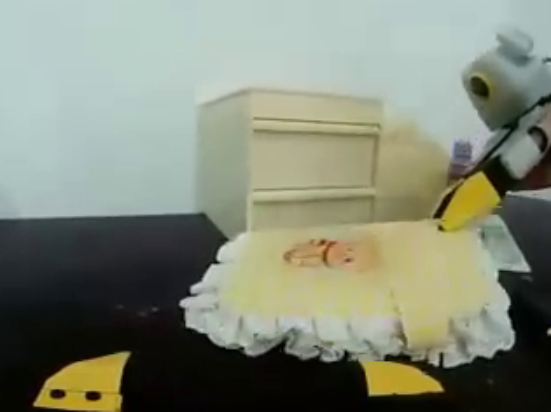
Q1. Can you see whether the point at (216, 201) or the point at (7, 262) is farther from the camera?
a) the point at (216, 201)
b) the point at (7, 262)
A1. a) the point at (216, 201)

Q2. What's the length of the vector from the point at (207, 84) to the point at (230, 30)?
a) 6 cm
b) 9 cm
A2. b) 9 cm

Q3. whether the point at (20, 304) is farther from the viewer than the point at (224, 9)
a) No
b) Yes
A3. a) No

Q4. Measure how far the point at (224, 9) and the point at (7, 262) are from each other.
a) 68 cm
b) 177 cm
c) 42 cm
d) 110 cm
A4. c) 42 cm

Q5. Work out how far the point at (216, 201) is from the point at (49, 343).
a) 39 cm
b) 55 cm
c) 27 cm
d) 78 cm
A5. c) 27 cm

